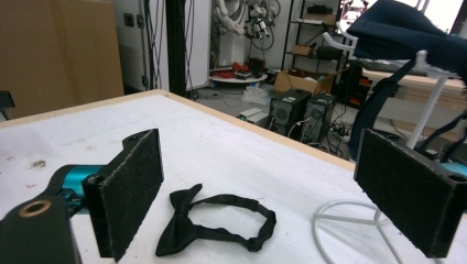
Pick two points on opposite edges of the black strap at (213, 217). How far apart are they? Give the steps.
True span ≈ 12.2 cm
Endpoints: (170, 220), (275, 215)
Span in pixels = √((275 - 170)² + (220 - 215)²) = 105 px
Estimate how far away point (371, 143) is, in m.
0.091
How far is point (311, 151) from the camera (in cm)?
48.5
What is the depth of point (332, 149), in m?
1.777
